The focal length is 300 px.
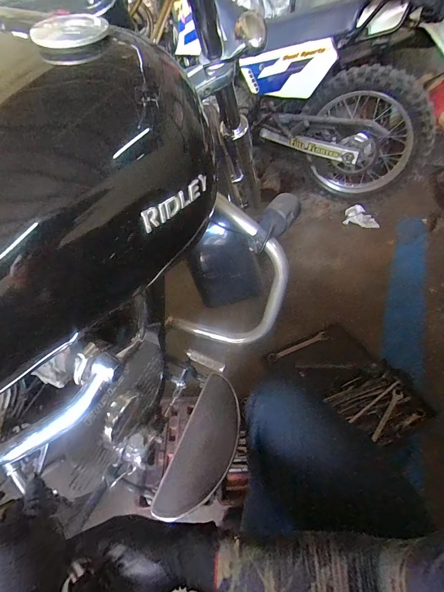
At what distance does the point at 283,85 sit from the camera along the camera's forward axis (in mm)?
1388

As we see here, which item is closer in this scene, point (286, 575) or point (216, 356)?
point (286, 575)

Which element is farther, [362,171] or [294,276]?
[362,171]

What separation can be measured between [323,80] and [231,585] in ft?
5.293

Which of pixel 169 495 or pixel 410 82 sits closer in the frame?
pixel 169 495

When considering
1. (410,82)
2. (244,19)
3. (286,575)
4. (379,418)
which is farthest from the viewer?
(410,82)

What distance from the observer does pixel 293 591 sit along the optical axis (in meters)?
0.311

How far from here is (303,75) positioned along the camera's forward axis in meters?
1.302

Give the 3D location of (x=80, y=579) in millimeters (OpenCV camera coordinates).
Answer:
(-152, 306, 325)

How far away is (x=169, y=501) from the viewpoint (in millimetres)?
611

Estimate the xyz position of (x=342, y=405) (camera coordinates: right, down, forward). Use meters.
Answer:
(0.347, 0.315, 0.871)

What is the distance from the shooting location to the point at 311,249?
1.302m

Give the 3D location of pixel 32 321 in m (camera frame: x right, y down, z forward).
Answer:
(-0.206, 0.028, 0.328)

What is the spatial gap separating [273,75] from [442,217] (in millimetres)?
972

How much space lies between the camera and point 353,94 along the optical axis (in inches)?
51.79

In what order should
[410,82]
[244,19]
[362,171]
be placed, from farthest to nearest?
[362,171] > [410,82] > [244,19]

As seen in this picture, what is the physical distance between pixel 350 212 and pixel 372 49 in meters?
0.673

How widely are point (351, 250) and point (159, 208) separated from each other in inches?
58.15

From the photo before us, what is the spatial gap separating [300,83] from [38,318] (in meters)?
1.502

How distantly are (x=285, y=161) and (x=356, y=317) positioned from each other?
101.1 centimetres

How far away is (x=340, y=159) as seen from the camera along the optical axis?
4.946 ft

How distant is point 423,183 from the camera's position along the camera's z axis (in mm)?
1603

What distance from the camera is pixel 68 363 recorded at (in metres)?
0.349
